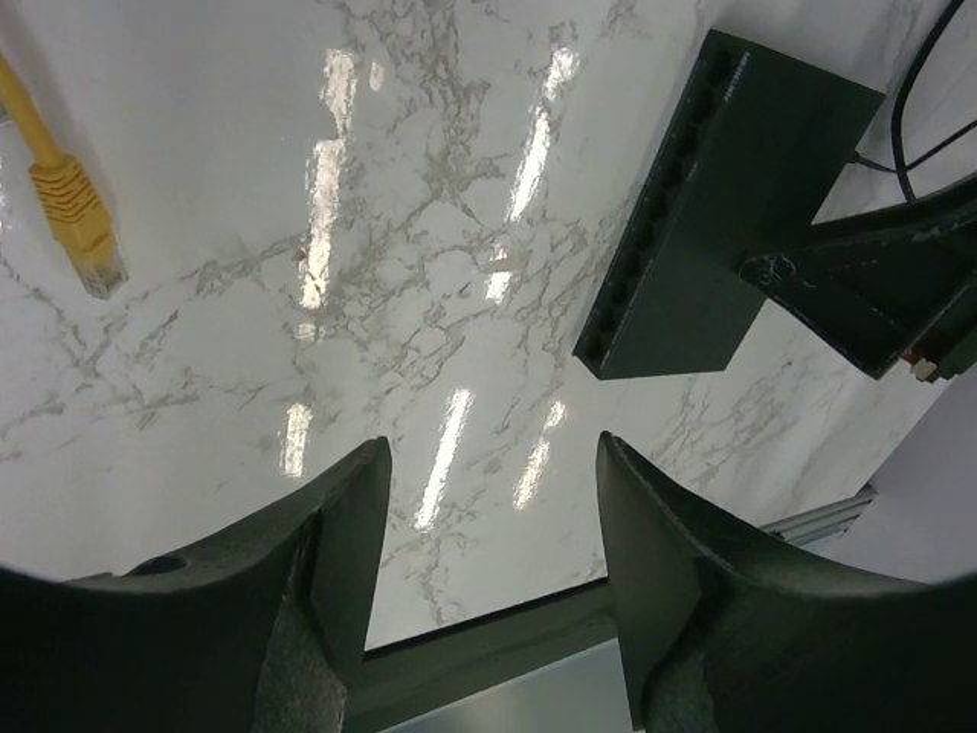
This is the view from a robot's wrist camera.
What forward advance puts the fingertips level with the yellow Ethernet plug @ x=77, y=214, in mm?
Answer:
56
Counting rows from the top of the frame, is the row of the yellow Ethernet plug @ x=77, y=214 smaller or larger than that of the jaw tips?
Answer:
smaller
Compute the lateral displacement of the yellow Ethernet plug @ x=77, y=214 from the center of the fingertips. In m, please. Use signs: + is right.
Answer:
-0.114
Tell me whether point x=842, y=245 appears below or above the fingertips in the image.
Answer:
above
